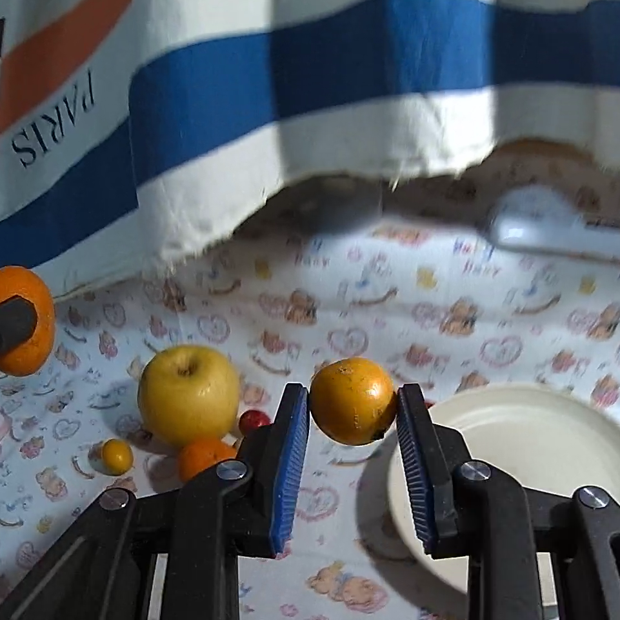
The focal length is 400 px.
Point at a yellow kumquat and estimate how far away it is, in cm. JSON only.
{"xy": [117, 455], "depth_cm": 25.7}
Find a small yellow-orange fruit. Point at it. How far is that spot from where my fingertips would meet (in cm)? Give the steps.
Where the fingertips would meet: pixel (356, 402), depth ≈ 12.9 cm
Small yellow-orange fruit: pixel (353, 400), depth ≈ 11.4 cm
Ahead = object depth - fingertip depth = 11.4 - 12.9 = -1.5 cm
Right of the fingertips ≈ -0.1 cm
Down from the fingertips ≈ -0.5 cm
Straight-line distance = sqrt(ahead^2 + right^2 + down^2) = sqrt((-1.5)^2 + (-0.1)^2 + (-0.5)^2) = 1.6 cm
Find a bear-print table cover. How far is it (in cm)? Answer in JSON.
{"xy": [546, 322], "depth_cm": 29.8}
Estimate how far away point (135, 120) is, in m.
0.182
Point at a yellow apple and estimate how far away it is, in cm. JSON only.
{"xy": [188, 393], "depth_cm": 26.9}
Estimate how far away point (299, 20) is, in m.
0.206
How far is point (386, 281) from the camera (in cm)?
30.6
